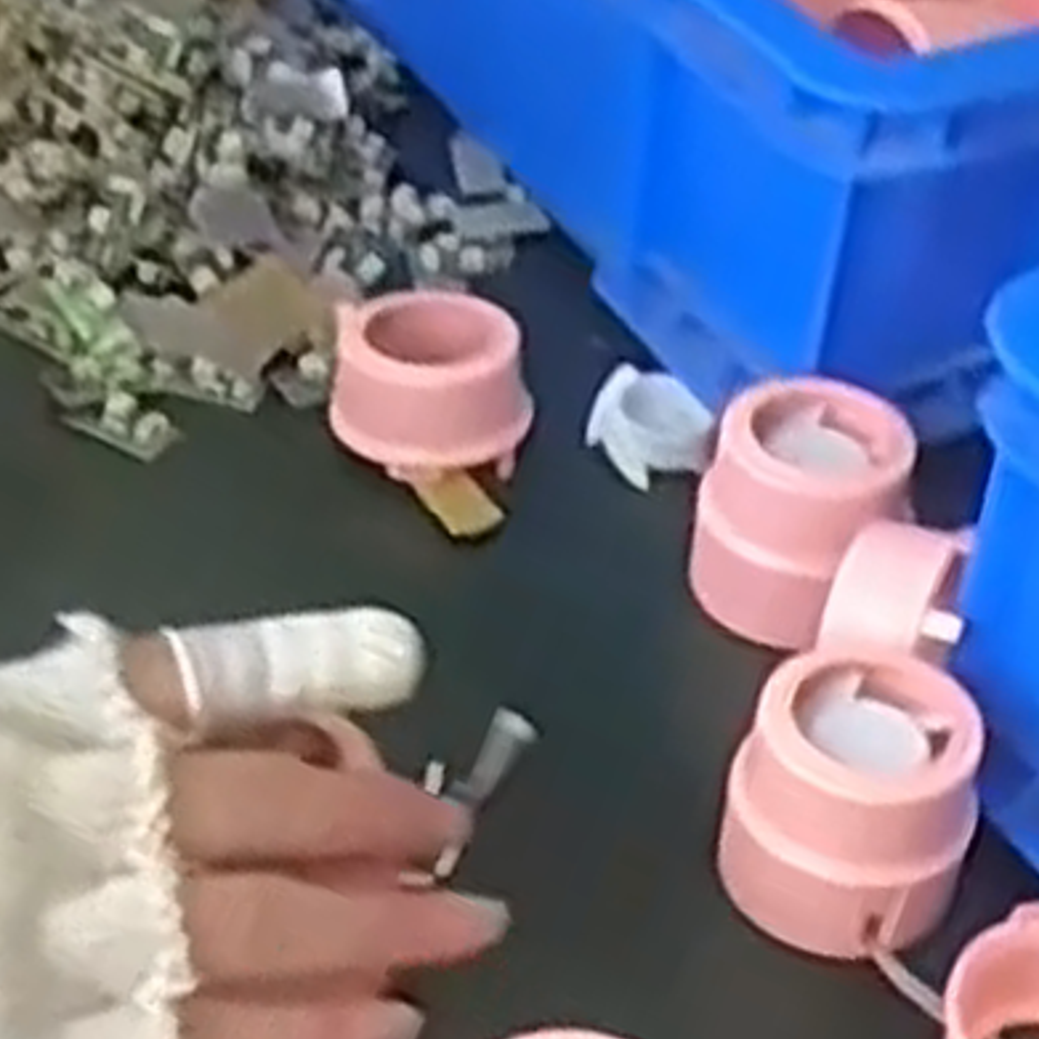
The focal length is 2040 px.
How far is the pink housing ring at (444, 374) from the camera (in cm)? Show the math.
Edge pixels: (328, 402), (533, 401)
True size ≈ 5.5 cm
Size in the image = sqrt((533 - 328)^2 + (402 - 401)^2) = 205 px
Depth = focal length * true size / size in the image = 2040 * 5.5 / 205 = 54.7 cm
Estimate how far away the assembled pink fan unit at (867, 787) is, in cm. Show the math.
Edge pixels: (846, 648), (846, 961)
True size ≈ 6.9 cm
Size in the image = 961 - 648 = 313 px
Depth = focal length * true size / size in the image = 2040 * 6.9 / 313 = 45.0 cm
